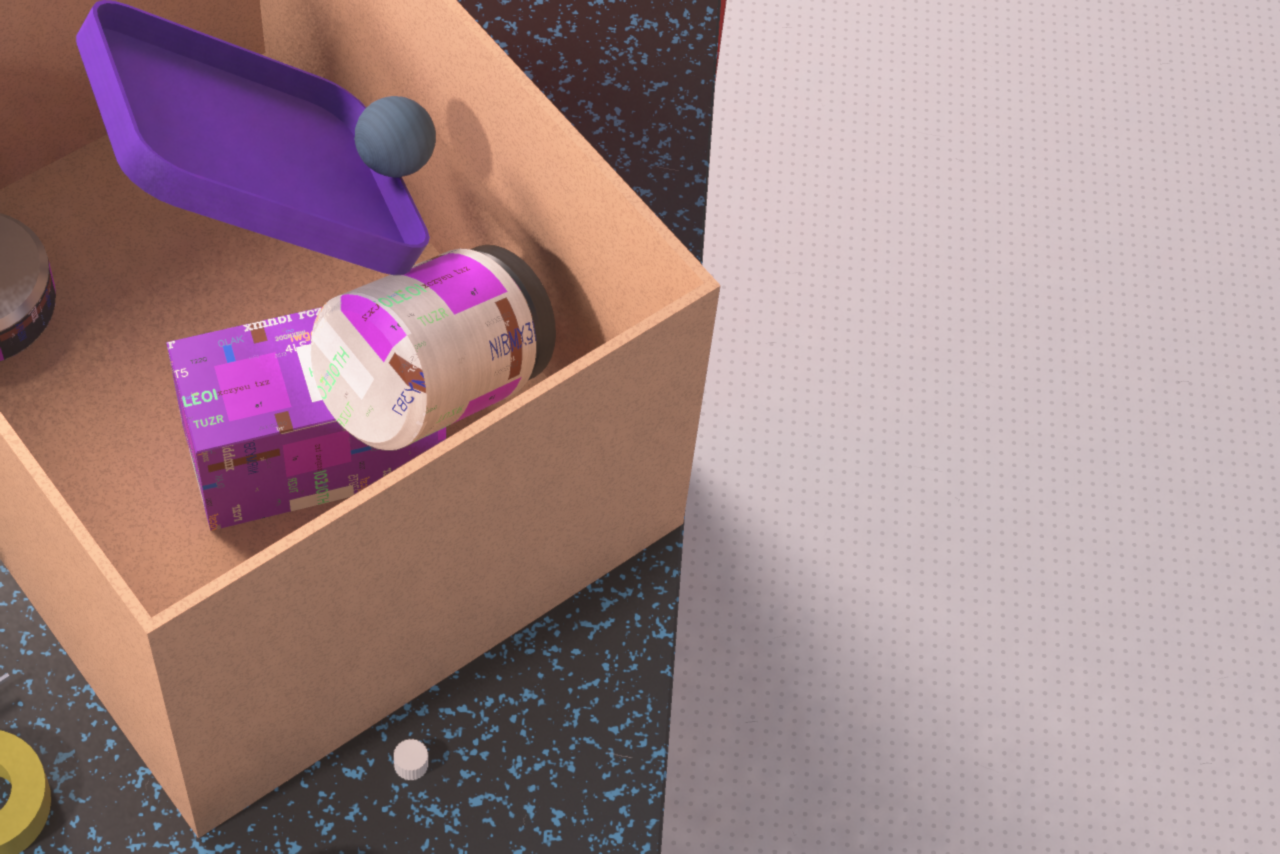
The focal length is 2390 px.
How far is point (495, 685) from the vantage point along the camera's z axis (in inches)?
47.67

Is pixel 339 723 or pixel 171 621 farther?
pixel 339 723

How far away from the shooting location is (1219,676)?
6.844 ft

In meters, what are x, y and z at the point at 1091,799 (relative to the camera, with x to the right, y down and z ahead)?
(0.381, 0.315, 2.017)

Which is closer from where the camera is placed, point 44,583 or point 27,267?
point 44,583

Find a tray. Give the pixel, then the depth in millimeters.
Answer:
[244, 139], 1150 millimeters

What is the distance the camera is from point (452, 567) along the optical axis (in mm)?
1117

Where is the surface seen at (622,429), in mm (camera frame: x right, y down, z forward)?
(-8, 1, 1127)

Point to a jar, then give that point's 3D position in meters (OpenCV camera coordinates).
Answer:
[431,344], at (-0.097, -0.039, 1.115)

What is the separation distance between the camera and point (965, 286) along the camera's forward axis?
229.0 cm

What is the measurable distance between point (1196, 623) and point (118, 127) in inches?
51.36

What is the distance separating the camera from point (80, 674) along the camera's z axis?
3.936ft

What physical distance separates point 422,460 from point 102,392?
0.328 meters

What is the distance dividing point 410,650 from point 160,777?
13.6 centimetres

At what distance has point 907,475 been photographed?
217.4cm

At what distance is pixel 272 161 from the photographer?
3.771 ft

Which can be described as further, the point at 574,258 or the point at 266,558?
the point at 574,258

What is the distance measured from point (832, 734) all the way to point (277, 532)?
2.915 feet

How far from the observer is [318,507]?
1255 millimetres
